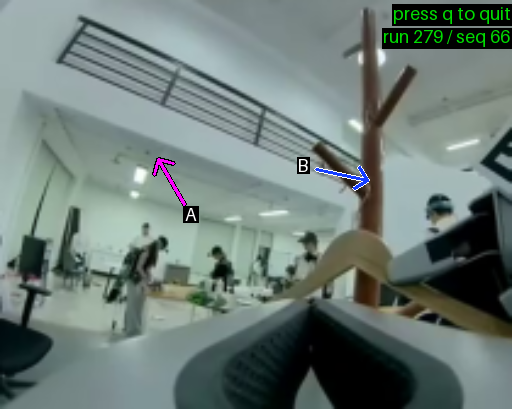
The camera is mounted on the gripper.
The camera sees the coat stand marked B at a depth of 0.29 m.
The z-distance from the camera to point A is 4.05 m.
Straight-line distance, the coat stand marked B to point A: 4.26 m.
